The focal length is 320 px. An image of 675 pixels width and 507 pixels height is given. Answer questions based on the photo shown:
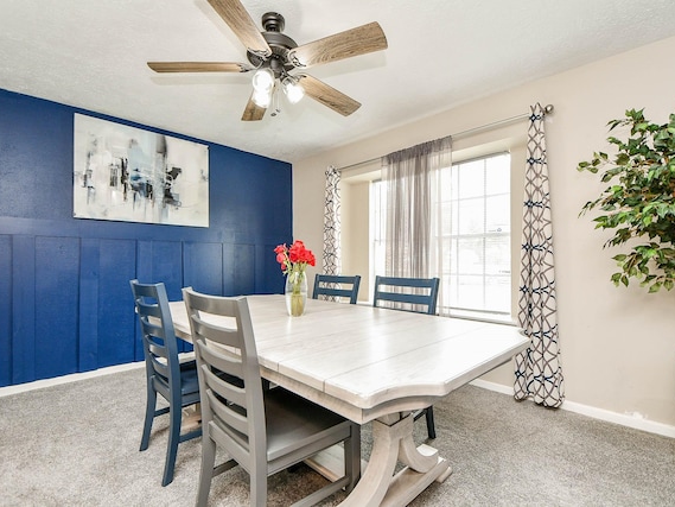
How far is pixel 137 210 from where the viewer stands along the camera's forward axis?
3301mm

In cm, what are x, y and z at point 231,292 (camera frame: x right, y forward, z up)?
(-138, 413, -51)

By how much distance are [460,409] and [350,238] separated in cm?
252

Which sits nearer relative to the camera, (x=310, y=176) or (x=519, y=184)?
(x=519, y=184)

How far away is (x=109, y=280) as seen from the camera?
3147 mm

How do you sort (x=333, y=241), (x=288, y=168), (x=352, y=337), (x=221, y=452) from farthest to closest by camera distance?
(x=288, y=168) → (x=333, y=241) → (x=221, y=452) → (x=352, y=337)

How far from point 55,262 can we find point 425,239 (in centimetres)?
350

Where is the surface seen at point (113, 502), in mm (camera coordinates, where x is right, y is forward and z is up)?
(-1033, 1436, -1145)

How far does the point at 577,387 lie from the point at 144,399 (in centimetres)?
330

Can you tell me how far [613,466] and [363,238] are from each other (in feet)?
10.1

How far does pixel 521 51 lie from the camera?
2.28m

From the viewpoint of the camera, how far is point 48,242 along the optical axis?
2.81 metres

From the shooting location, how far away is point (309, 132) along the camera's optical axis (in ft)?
12.0

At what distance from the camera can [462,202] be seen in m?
3.45

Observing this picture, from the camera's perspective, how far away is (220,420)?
51.2 inches

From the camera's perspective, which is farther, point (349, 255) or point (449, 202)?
point (349, 255)

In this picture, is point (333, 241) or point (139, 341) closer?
point (139, 341)

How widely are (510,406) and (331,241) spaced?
2486 millimetres

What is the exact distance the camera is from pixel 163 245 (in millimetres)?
3515

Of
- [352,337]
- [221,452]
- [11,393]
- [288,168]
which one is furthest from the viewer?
[288,168]

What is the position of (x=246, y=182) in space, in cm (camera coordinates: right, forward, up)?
(-124, 430, 96)

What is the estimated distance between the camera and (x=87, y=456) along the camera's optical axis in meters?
1.76

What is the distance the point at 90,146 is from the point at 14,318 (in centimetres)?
168
